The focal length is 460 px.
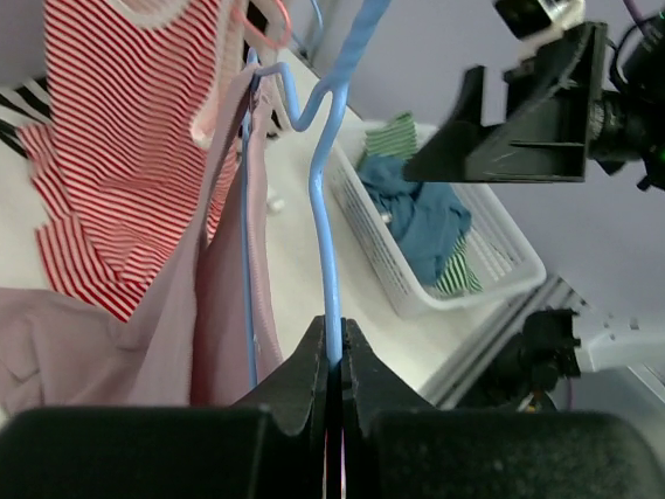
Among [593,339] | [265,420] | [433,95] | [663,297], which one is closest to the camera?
[265,420]

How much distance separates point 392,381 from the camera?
3.46 inches

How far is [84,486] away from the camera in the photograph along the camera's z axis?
0.100 feet

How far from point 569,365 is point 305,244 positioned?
1.283 feet

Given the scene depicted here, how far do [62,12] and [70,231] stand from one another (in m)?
0.240

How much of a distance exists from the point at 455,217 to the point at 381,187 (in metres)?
0.131

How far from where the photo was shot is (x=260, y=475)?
3.6 cm

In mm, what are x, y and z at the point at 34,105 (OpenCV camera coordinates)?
(-422, -204, 656)

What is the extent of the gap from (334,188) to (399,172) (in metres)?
0.111

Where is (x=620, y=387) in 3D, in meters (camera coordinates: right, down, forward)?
(0.492, 0.236, 0.753)

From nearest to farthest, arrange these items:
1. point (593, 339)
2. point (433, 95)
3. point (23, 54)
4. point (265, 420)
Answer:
1. point (265, 420)
2. point (593, 339)
3. point (23, 54)
4. point (433, 95)

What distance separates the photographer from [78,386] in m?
0.466

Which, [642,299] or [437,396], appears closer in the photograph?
[437,396]

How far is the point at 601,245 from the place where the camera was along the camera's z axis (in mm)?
802

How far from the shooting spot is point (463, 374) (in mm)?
653

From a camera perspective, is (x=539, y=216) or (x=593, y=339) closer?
(x=593, y=339)

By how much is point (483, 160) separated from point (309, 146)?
1.895 feet

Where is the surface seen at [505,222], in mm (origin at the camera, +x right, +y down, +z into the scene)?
(286, -44, 745)

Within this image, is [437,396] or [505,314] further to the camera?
[505,314]

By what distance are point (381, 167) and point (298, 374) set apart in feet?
2.128

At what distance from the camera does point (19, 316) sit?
1.595 feet

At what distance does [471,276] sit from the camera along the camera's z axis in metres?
0.760

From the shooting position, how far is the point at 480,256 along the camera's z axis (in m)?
0.781
